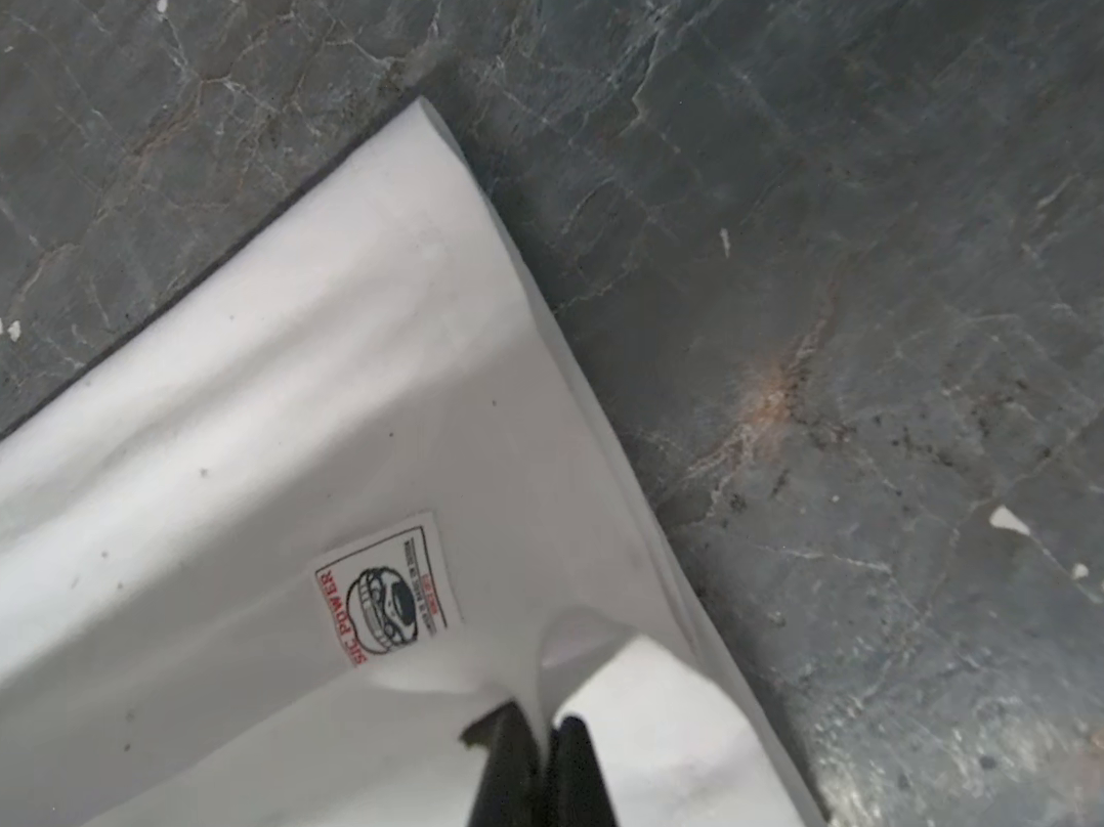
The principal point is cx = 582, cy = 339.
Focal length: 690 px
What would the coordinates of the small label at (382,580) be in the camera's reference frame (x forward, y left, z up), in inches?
7.3, 1.8, -2.3
